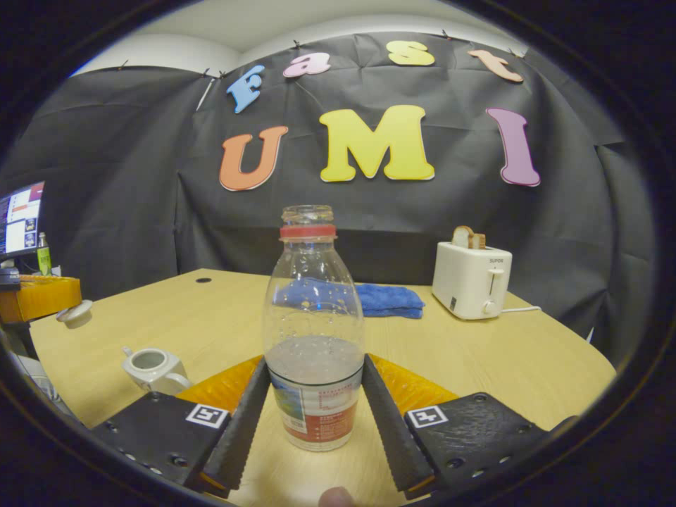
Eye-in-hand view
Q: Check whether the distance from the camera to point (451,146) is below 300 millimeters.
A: no
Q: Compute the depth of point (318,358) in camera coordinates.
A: 108 millimeters
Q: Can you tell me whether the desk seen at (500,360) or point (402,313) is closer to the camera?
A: the desk seen at (500,360)
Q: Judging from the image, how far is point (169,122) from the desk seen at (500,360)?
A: 1493 millimeters
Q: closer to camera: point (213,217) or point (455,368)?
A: point (455,368)
